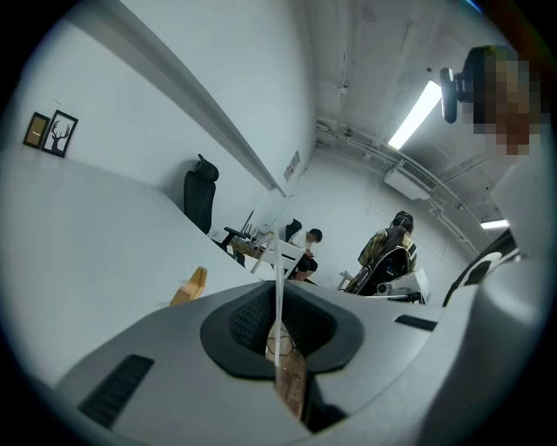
Operator: Between pixel <327, 313> and pixel <271, 99>, how much farther out is the latter? A rough figure will do. Tell me briefly.
Robot: Roughly 92 cm farther from the camera.
Operator: For this image, determine the depth of pixel <267, 259>. A rough figure will do. Tell me briefly.
Robot: That's 102 cm.
Operator: How much distance separates the camera from pixel <188, 217>? A rough figure will do. Tell me briefly.
Robot: It's 77 cm away.
Operator: Identify whichever of pixel <304, 98> and pixel <286, 186> lies farther from the camera. Tell me briefly.
Robot: Pixel <286, 186> is the farther one.
Operator: what is distance between pixel <271, 99> and pixel <267, 259>
A rough figure will do. Tell me briefly.
Robot: My estimate is 145 cm.
Operator: What distance is pixel <389, 145> from the camera at? A rough figure will do. Tell me briefly.
Robot: It's roughly 143 cm from the lens.
